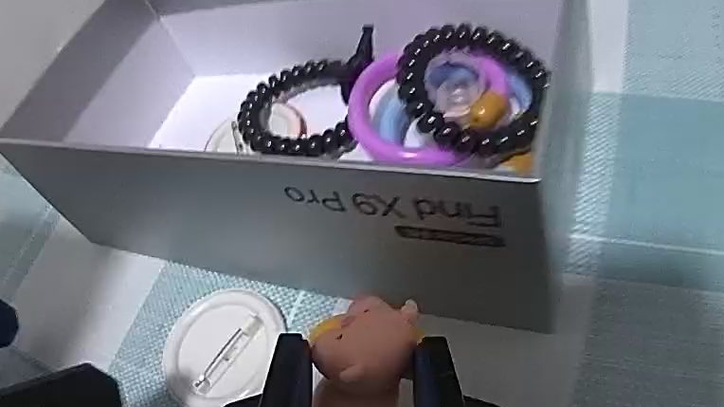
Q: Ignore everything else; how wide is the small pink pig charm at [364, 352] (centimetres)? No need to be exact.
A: 2 cm
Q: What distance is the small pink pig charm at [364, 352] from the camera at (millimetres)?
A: 117 mm
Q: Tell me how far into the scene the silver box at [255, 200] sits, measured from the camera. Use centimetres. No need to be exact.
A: 14 cm
